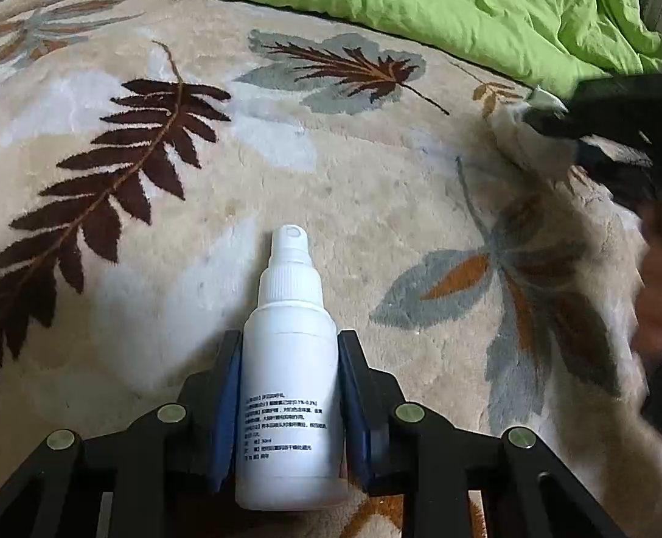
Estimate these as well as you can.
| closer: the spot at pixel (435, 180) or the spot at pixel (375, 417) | spot at pixel (375, 417) |
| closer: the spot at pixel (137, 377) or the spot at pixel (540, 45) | spot at pixel (137, 377) |
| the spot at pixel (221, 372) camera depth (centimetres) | 9.4 |
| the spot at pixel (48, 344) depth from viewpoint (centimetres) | 9.4 |
